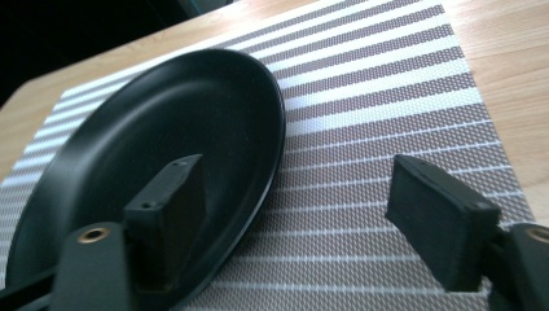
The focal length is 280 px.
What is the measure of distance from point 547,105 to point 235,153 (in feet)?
0.54

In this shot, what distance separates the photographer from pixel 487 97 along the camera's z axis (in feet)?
0.47

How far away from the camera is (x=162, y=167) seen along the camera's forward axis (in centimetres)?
20.9

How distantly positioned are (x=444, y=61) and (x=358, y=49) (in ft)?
0.19

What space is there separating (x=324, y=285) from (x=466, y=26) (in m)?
0.18

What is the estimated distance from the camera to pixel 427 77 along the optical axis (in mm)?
166

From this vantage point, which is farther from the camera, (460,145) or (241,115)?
(241,115)

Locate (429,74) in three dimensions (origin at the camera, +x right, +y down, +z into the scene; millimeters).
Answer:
(92, -48, 167)

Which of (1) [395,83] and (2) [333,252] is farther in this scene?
(1) [395,83]

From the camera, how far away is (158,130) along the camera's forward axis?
9.10 inches

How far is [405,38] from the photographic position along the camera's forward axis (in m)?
0.19

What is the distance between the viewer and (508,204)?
117 millimetres

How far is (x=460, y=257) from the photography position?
66 millimetres

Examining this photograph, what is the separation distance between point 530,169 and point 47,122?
17.95 inches

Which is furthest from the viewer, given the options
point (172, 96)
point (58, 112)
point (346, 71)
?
point (58, 112)

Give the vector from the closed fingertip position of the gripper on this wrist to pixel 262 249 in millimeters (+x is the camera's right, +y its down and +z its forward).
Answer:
(-15, 43, 36)

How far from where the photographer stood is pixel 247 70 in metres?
0.20

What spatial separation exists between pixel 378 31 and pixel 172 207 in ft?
0.64

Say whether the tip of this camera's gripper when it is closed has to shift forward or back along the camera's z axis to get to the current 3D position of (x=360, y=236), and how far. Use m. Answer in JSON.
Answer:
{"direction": "forward", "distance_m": 0.020}

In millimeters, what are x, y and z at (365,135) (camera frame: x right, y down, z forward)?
(53, -11, 161)

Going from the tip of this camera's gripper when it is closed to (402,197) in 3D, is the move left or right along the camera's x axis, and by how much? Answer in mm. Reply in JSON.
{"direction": "right", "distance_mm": 32}

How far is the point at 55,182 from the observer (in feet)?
0.73

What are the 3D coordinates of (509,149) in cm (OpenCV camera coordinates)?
(10.8, -0.3, 12.8)

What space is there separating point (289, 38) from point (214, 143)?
0.12 metres

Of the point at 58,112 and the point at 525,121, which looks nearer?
the point at 525,121

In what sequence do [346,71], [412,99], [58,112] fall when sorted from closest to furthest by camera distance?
[412,99] → [346,71] → [58,112]

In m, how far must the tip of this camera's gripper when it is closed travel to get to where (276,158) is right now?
0.02
